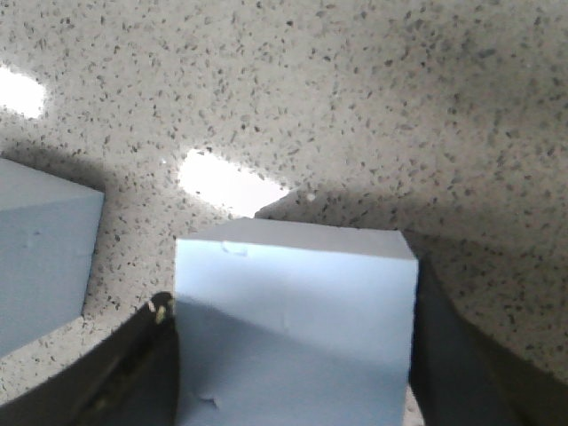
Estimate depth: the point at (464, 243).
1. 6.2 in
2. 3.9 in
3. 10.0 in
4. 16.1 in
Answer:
1
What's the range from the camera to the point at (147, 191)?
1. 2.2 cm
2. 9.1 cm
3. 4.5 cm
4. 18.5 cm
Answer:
4
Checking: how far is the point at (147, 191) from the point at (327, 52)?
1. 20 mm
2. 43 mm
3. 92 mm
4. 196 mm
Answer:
3
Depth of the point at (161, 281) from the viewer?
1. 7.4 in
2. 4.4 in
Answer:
1
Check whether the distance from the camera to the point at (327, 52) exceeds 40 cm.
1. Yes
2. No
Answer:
2
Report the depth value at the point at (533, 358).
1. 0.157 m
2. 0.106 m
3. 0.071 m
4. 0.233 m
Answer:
1
